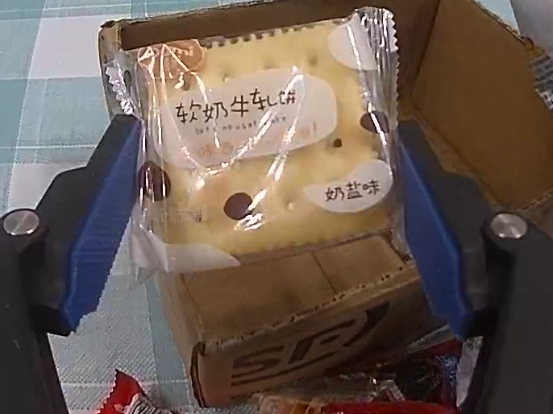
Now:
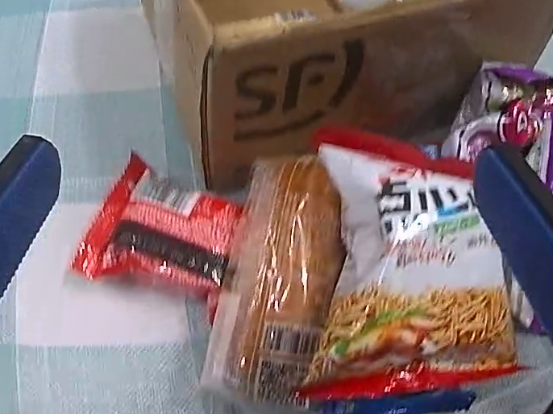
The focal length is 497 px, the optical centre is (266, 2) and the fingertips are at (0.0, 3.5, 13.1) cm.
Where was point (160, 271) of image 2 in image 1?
out of view
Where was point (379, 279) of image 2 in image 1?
out of view
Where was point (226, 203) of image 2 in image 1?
out of view
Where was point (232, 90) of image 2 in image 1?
[228, 367]
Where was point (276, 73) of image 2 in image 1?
[282, 349]
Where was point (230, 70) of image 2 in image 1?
[225, 359]
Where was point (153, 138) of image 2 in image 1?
[139, 336]
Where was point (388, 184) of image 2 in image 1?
out of view
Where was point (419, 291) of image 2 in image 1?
out of view
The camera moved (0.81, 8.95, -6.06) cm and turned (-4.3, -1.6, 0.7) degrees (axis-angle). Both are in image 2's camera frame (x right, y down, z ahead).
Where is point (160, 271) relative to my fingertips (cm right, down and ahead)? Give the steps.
In image 1: out of view, so can't triangulate
Depth by eye ≈ 21.1 cm
Right of the camera ≈ -5.1 cm
Down from the camera ≈ 13.0 cm
Offset = (right, down, depth) - fingertips = (-5.1, 13.0, 21.1) - (0.0, 3.5, 13.1) = (-5.1, 9.5, 8.0) cm
Between the fingers? no
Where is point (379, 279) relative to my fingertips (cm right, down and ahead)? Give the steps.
In image 1: out of view, so can't triangulate
Depth by eye ≈ 15.9 cm
Right of the camera ≈ 4.2 cm
Down from the camera ≈ 10.2 cm
Offset = (right, down, depth) - fingertips = (4.2, 10.2, 15.9) - (0.0, 3.5, 13.1) = (4.2, 6.7, 2.8) cm
Between the fingers? no
